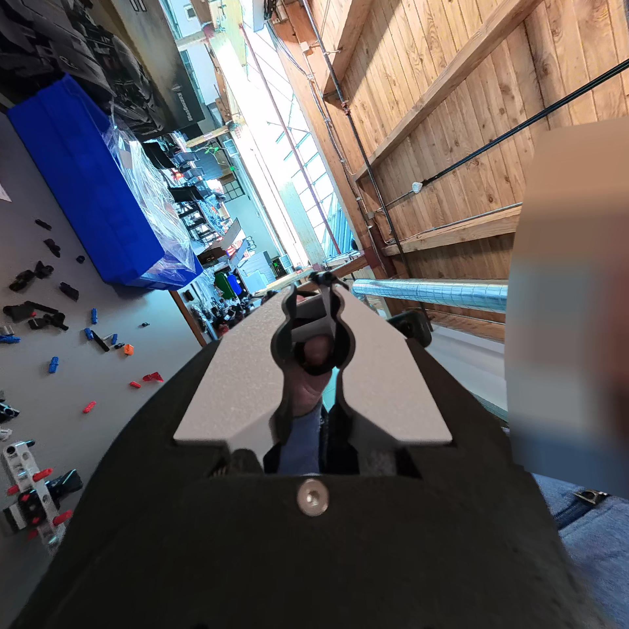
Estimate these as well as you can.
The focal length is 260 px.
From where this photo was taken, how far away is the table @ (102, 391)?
In this image, the depth of the table @ (102, 391) is roughly 0.295 meters.
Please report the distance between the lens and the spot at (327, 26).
The camera sees the spot at (327, 26) at a depth of 3.497 meters.
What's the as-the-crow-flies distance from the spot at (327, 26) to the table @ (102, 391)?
A string stretched from the spot at (327, 26) to the table @ (102, 391) would measure 5.070 meters.
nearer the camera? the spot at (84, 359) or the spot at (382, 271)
Between the spot at (84, 359) and the spot at (382, 271), the one more in the foreground is the spot at (84, 359).
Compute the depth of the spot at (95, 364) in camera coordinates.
The distance between the lens and the spot at (95, 364) is 0.305 meters.
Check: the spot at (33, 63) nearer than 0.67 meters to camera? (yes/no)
Yes.
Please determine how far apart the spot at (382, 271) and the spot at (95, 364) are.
A string stretched from the spot at (382, 271) to the spot at (95, 364) would measure 4.495 meters.
